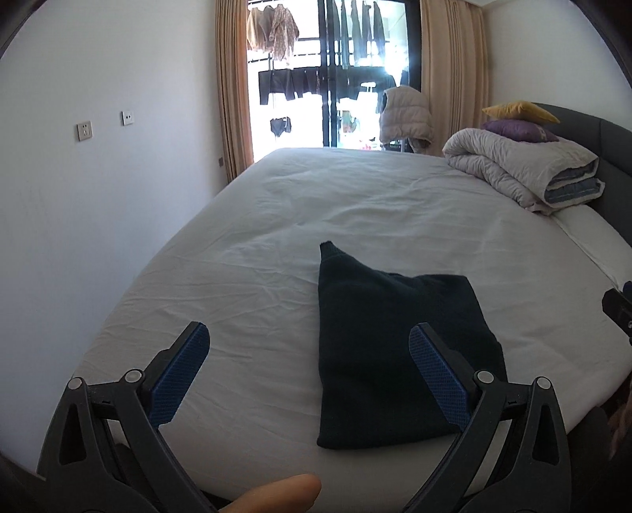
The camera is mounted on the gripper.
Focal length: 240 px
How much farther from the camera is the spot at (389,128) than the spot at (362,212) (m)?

1.26

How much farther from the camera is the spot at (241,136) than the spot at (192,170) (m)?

0.38

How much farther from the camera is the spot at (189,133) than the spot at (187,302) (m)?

1.13

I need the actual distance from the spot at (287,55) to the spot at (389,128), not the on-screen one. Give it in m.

1.49

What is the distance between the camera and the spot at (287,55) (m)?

2.10

